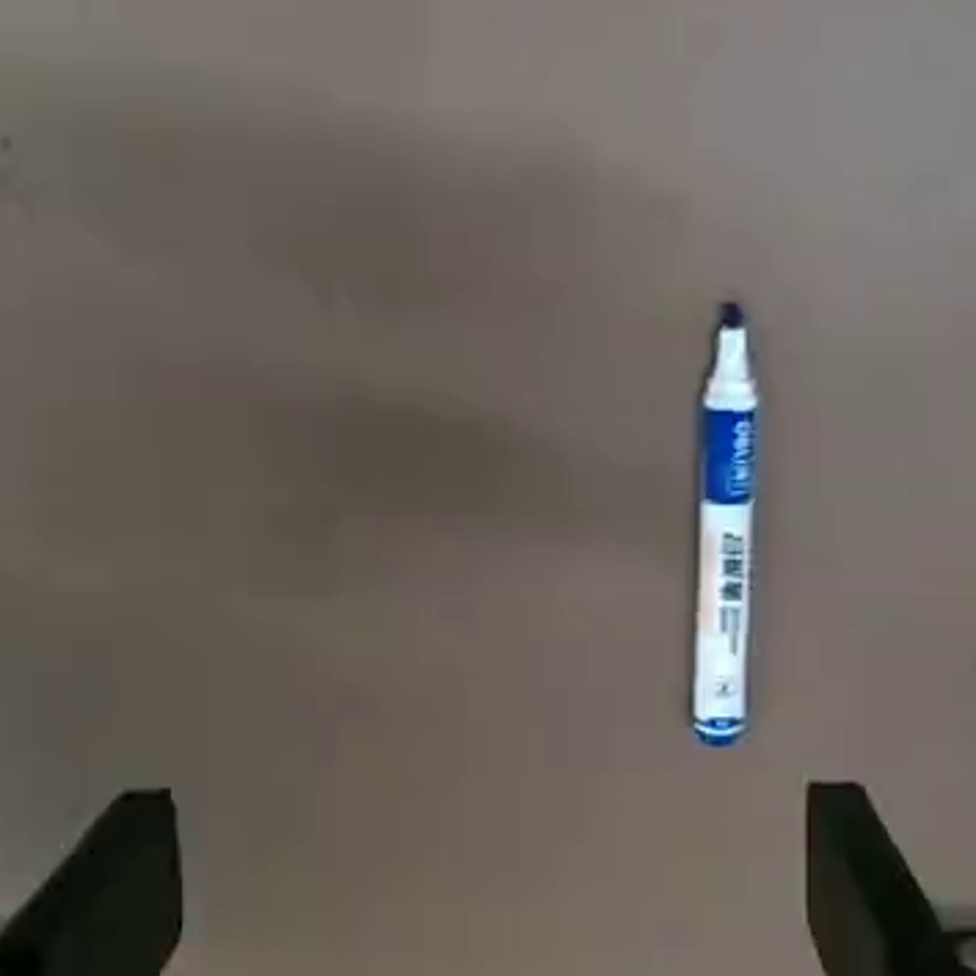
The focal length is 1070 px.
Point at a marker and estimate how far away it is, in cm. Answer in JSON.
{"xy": [732, 398], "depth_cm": 30.9}
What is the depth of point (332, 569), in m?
0.338
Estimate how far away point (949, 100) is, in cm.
29.3
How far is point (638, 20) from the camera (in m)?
0.294
